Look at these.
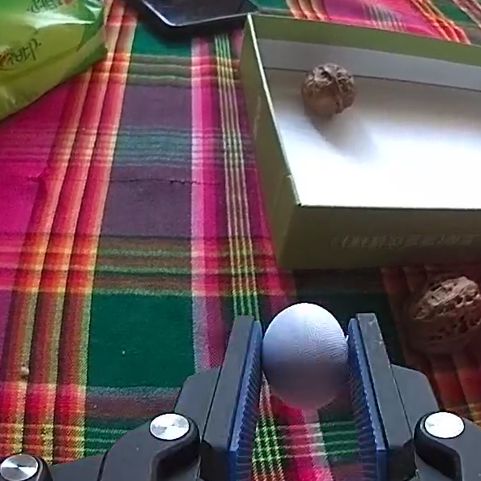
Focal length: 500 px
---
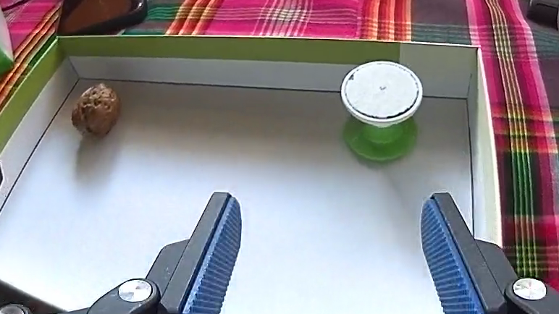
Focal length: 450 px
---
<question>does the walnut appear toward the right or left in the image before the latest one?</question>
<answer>Right.</answer>
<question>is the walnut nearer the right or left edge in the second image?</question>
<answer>Left.</answer>
